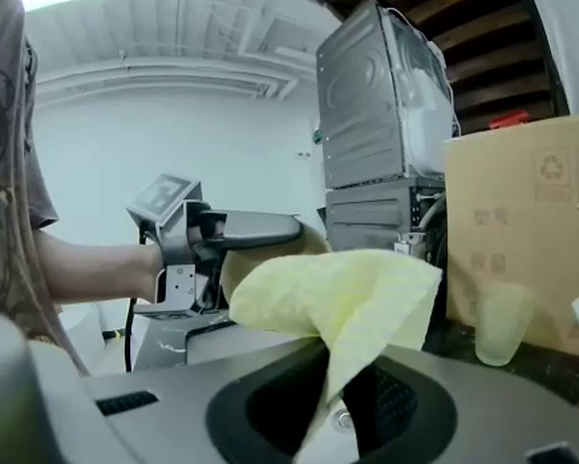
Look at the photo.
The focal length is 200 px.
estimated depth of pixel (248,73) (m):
1.897
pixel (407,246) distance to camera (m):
0.283
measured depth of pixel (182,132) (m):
2.003
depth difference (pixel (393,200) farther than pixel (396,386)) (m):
0.576
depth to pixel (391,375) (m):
0.059
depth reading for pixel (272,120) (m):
2.368
